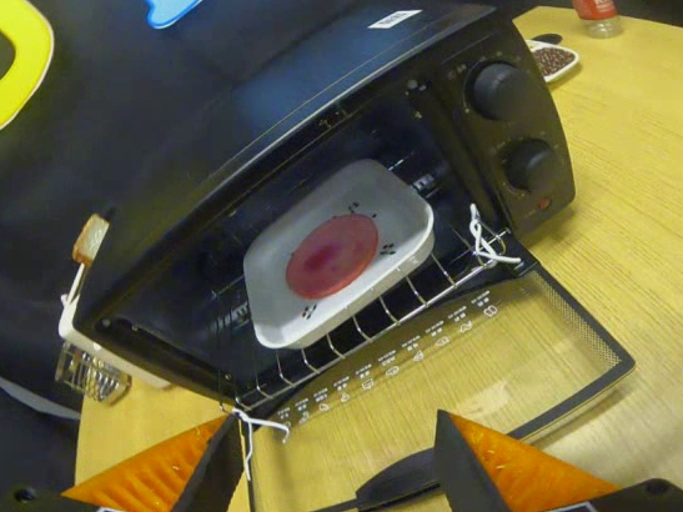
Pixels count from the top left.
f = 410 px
the spot at pixel column 247, row 257 camera depth:
13.4in
white plate in view:
1
door handle pixel:
column 395, row 481
can see the black toaster oven:
1
